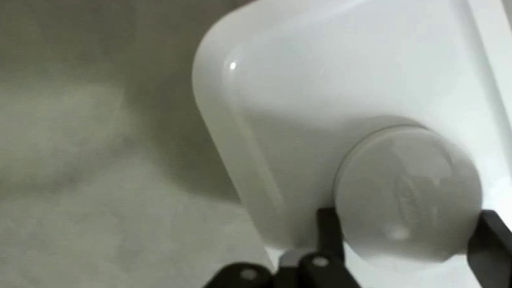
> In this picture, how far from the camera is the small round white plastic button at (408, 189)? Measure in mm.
159
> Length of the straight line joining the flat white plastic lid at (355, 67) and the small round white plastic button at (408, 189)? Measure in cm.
4.4
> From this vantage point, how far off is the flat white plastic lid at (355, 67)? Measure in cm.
15.3
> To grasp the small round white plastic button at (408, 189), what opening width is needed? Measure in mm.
51
